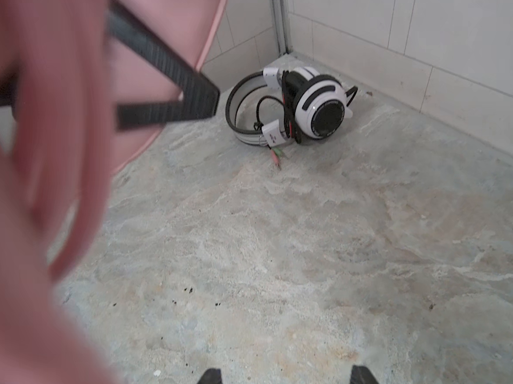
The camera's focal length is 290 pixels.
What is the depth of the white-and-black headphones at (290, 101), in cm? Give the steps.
Actual span: about 11.9 cm
Edges: (290, 69), (292, 138)
Apparent span = sqrt((292 - 290)^2 + (138 - 69)^2) = 69 px
Depth = focal length * actual span / apparent span = 290 * 11.9 / 69 = 50.0 cm
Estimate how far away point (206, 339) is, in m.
0.38
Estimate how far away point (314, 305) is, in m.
0.39
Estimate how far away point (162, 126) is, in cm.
15.9
